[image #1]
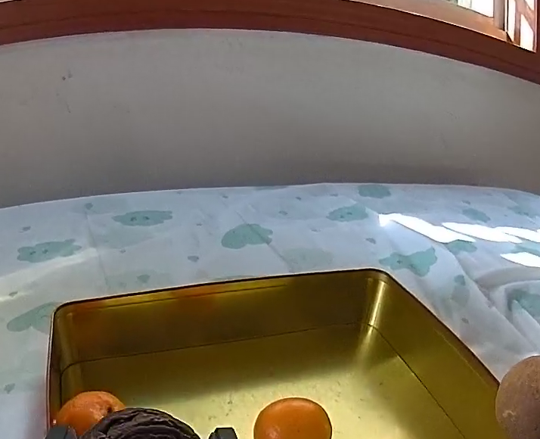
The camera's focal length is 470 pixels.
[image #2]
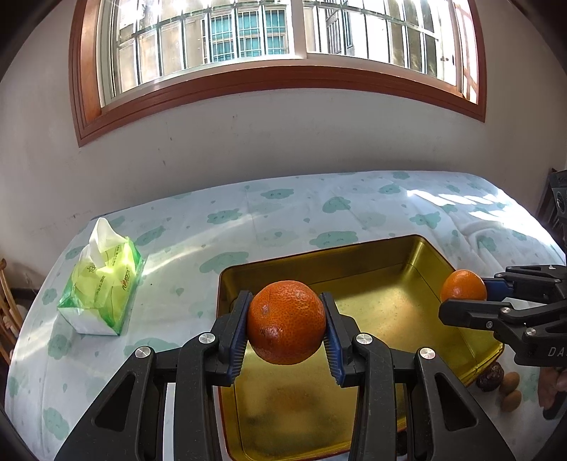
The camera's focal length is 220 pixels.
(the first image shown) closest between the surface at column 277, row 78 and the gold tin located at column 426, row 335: The gold tin located at column 426, row 335
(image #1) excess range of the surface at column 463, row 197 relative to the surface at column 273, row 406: 20.0 in
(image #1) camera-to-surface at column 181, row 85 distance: 26.5 in
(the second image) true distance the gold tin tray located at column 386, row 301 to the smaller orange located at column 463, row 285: 4.5 in
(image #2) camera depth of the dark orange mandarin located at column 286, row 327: 3.4 in
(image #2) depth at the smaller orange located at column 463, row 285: 4.2 in
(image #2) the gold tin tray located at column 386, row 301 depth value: 8.5 in
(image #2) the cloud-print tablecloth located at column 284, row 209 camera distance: 15.2 in
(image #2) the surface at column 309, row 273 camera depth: 9.3 in
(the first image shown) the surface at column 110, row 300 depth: 10.7 in
